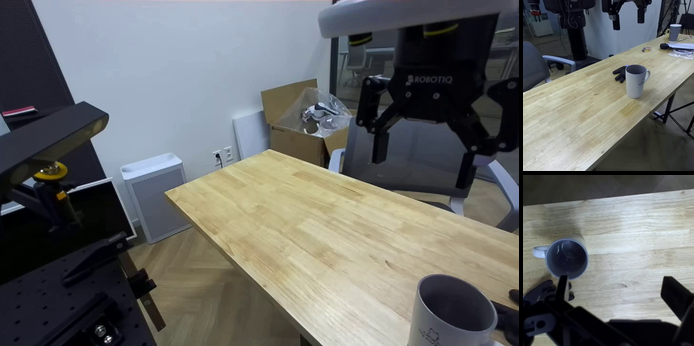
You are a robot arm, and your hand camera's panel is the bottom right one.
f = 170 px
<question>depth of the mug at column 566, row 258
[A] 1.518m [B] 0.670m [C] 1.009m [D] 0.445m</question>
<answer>D</answer>
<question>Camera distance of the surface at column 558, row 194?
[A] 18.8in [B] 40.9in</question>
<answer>B</answer>
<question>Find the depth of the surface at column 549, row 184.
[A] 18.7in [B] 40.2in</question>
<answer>B</answer>
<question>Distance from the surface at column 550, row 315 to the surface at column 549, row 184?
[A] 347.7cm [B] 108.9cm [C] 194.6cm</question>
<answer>B</answer>
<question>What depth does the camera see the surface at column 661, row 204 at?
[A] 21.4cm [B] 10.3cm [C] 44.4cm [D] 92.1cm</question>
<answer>C</answer>
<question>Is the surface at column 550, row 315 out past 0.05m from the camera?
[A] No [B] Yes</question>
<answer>B</answer>
